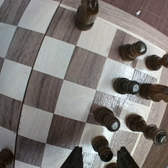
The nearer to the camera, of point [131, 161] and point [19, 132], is point [131, 161].
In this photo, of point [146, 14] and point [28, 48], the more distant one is point [146, 14].
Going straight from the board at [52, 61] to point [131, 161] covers 95 millimetres.
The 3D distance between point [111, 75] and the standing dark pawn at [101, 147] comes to 63 millimetres.
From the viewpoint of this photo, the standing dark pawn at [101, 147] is 98 millimetres away.
